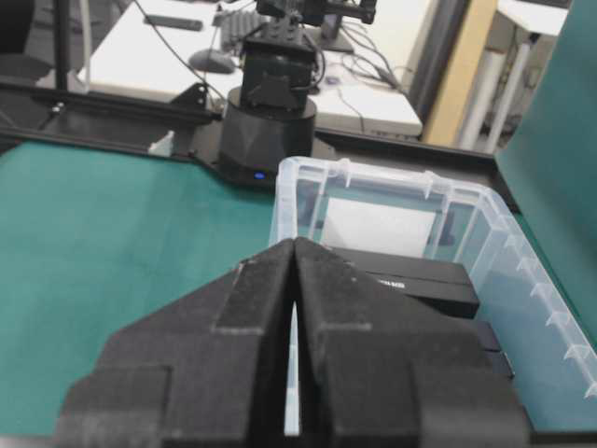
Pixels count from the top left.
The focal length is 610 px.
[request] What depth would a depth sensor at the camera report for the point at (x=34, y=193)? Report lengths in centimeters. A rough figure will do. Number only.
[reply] 52
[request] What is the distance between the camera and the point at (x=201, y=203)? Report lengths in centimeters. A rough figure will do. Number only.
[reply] 57
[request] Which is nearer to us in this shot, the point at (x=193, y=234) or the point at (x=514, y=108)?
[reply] point at (x=193, y=234)
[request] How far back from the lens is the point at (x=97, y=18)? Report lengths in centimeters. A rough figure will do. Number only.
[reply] 278
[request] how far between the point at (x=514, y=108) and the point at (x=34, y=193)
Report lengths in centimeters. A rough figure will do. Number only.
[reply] 254
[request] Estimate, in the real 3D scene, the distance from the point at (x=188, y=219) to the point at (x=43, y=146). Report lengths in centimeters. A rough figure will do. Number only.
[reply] 17
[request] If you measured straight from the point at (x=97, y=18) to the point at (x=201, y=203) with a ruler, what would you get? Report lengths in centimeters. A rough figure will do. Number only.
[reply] 255
